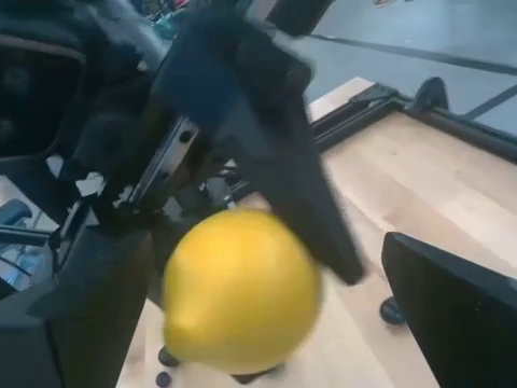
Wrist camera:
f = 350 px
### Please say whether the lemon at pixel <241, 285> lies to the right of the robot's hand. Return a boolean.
false

